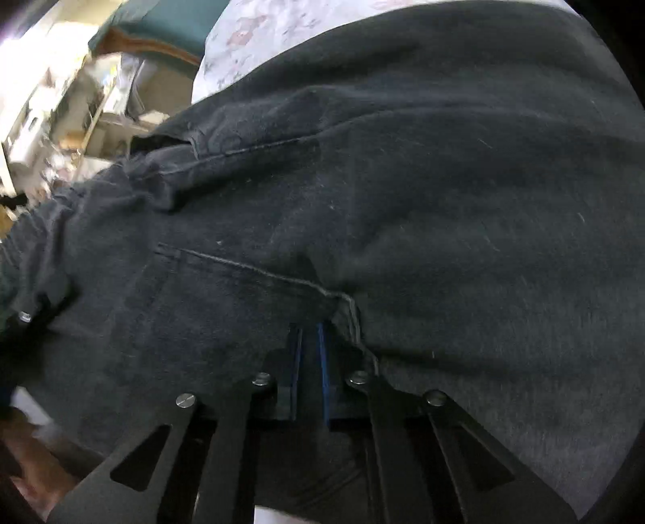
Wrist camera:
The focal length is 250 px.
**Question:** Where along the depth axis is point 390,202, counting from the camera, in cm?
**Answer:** approximately 8.9cm

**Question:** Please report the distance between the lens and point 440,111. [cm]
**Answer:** approximately 7.2cm

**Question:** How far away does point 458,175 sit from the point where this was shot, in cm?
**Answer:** approximately 7.5cm

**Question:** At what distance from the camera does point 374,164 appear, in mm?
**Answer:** approximately 90mm

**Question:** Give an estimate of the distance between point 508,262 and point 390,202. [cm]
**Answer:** approximately 5.1cm

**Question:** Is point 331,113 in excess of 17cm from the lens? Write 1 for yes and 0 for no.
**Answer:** 0

